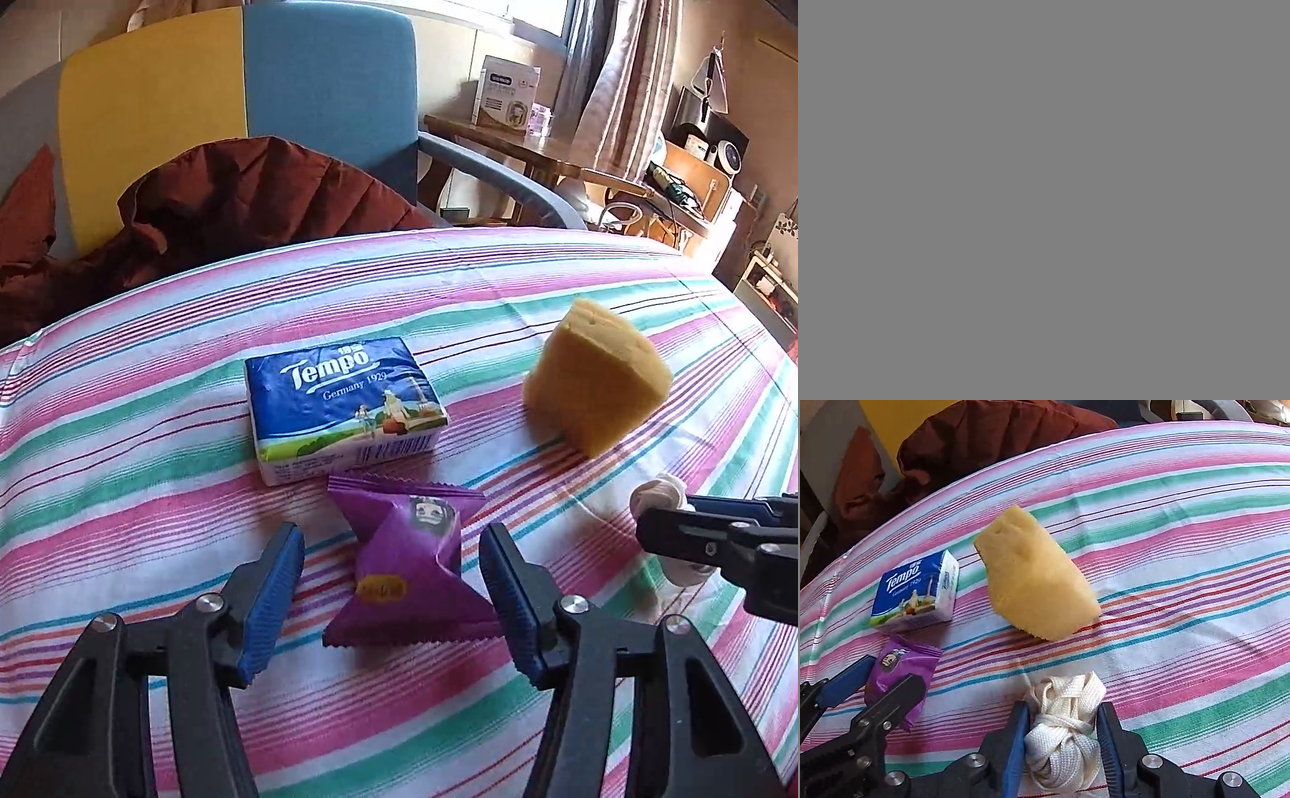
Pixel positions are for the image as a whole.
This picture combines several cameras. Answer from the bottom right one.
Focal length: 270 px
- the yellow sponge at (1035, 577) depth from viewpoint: 10.6 cm.
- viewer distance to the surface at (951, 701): 15.6 cm.
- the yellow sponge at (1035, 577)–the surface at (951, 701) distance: 10.5 cm.
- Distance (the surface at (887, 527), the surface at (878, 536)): 1.7 cm.
